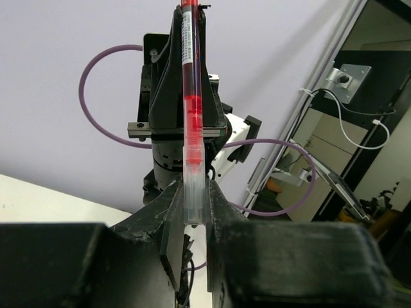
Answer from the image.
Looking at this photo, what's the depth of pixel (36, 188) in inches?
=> Approx. 27.4 inches
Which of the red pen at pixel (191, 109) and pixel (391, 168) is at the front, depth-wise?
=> The red pen at pixel (191, 109)
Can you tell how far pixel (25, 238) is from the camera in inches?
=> Approx. 1.3 inches
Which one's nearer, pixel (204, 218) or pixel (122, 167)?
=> Pixel (204, 218)
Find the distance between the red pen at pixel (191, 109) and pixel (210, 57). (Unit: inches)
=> Approx. 23.9 inches
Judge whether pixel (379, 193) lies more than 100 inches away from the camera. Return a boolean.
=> True
